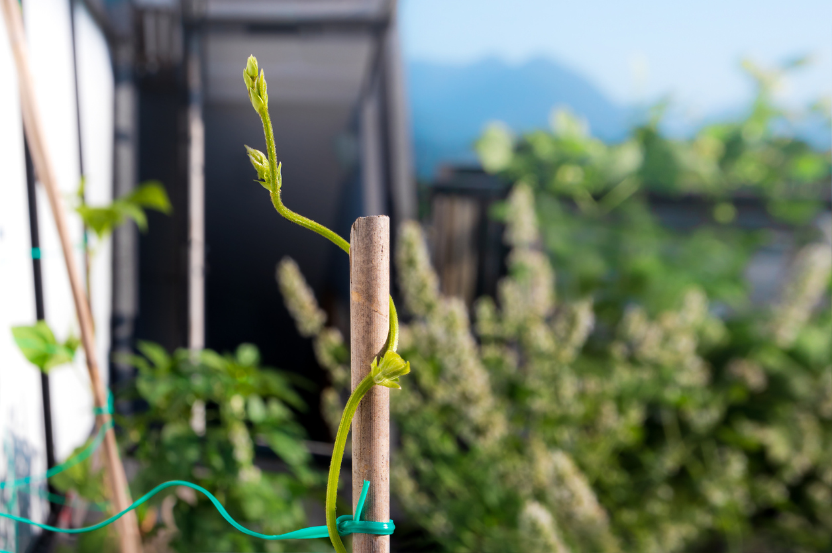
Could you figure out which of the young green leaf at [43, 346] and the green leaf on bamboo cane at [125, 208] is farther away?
the green leaf on bamboo cane
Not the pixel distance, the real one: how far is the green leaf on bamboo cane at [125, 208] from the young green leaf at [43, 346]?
9.4 cm
